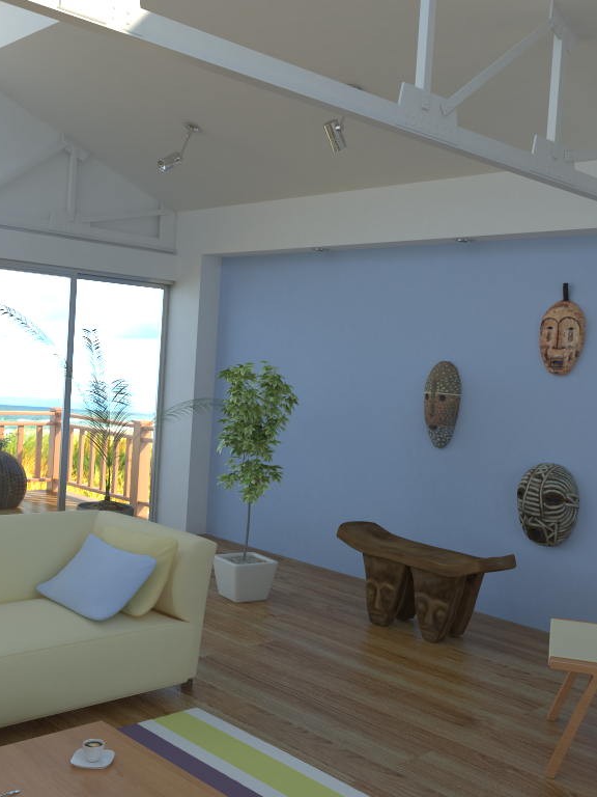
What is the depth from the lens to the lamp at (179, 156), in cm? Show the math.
Edges: (197, 125), (162, 172)
Actual size across the line of sight ≈ 37.1 cm
Size in pixels = sqrt((197 - 162)^2 + (172 - 125)^2) = 59 px
Focal length ≈ 920 px
Depth = focal length * actual size / size in pixels = 920 * 37.1 / 59 = 578.5 cm
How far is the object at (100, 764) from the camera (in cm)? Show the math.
Edges: (70, 758), (113, 759)
Actual size across the line of sight ≈ 12.7 cm
Size in pixels = sqrt((113 - 70)^2 + (759 - 758)^2) = 43 px
Depth = focal length * actual size / size in pixels = 920 * 12.7 / 43 = 271.7 cm
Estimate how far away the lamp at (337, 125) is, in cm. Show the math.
Edges: (350, 84), (332, 151)
Actual size across the line of sight ≈ 36.8 cm
Size in pixels = sqrt((350 - 332)^2 + (151 - 84)^2) = 69 px
Depth = focal length * actual size / size in pixels = 920 * 36.8 / 69 = 490.7 cm
